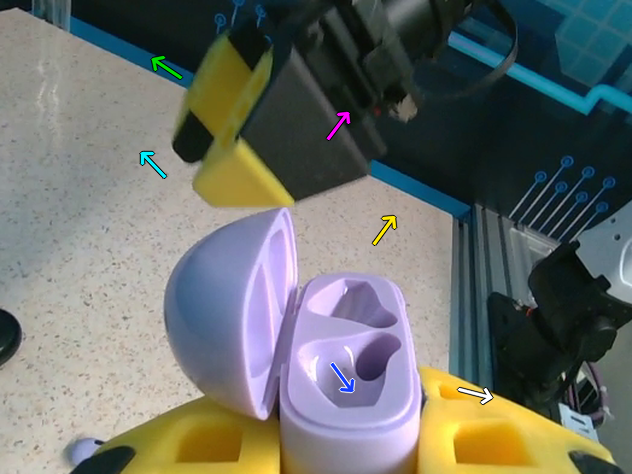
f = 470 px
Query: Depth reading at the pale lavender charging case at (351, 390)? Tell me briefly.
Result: I'd estimate 0.069 m.
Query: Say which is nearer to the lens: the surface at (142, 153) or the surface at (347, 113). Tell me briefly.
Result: The surface at (347, 113) is closer to the camera.
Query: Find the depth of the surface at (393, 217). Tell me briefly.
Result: About 0.632 m.
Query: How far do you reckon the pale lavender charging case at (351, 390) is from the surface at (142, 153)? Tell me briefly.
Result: About 0.533 m.
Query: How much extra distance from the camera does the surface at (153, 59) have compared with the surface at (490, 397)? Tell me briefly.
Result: Depth difference is 0.672 m.
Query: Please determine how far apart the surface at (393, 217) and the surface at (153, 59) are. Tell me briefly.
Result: Somewhere around 0.456 m.
